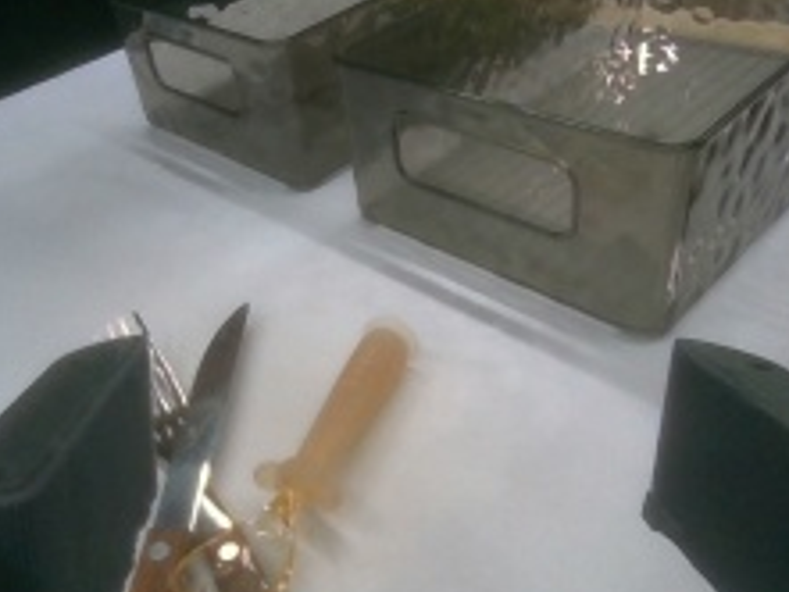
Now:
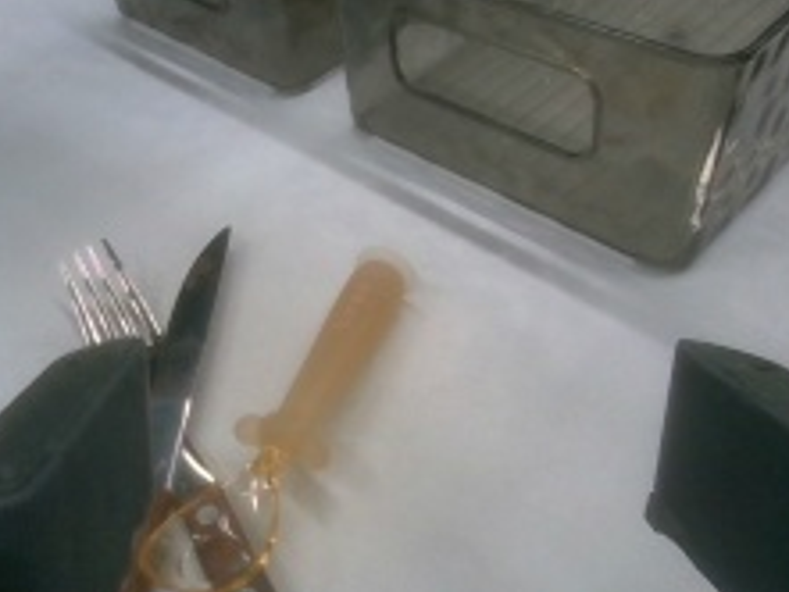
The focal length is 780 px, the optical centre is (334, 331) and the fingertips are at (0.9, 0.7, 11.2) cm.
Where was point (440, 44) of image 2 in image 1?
[439, 144]
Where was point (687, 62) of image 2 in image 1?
[649, 150]
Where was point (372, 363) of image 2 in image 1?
[379, 419]
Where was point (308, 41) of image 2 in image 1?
[320, 143]
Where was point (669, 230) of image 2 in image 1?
[647, 300]
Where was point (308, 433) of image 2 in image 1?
[321, 478]
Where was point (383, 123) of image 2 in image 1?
[388, 213]
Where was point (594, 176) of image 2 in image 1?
[578, 254]
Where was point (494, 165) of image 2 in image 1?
[489, 248]
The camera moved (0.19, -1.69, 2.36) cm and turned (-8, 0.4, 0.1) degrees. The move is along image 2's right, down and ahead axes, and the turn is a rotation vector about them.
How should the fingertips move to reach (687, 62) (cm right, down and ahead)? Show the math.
Same point in image 1: (649, 150)
Lens distortion: small
Corrected for the turn = (649, 150) rotated by (8, -0.4, -0.1) degrees = (656, 31)
Disparity in x = 656 - 687 = -31 px
Pixels from centre = 656 - 334 = 322 px
Depth = (focal length * move right - pixels from centre * move ahead) / disparity = (780 * 0.19 - 322 * 2.36) / (-31) = (148.2 - 759.92) / (-31) = -611.72 / (-31) = 19.7 cm
Right of the camera = (x - centre x) * depth / focal length = (687 - 334) * 19.7 / 780 = 8.9 cm
Down from the camera = (y - centre y) * depth / focal length = (62 - 331) * 19.7 / 780 = -6.8 cm
From the fingertips = (right, down, depth) - fingertips = (8.9, -6.8, 19.7) - (0.9, 0.7, 11.2) = (8.0, -7.5, 8.5) cm
Between the fingers? no
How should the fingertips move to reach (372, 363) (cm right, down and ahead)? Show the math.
Same point in image 1: (379, 419)
Lens distortion: small
Corrected for the turn = (379, 419) rotated by (8, -0.4, -0.1) degrees = (373, 310)
Disparity in y = 310 - 363 = -53 px
Pixels from centre = 310 - 331 = -21 px
Depth = (focal length * move down - pixels from centre * move ahead) / disparity = (780 * (-1.69) - (-21) * 2.36) / (-53) = (-1318.2 - (-49.56)) / (-53) = -1268.64 / (-53) = 23.9 cm
Right of the camera = (x - centre x) * depth / focal length = (372 - 334) * 23.9 / 780 = 1.2 cm
Down from the camera = (y - centre y) * depth / focal length = (363 - 331) * 23.9 / 780 = 1.0 cm
From the fingertips = (right, down, depth) - fingertips = (1.2, 1.0, 23.9) - (0.9, 0.7, 11.2) = (0.3, 0.3, 12.7) cm
Between the fingers? no
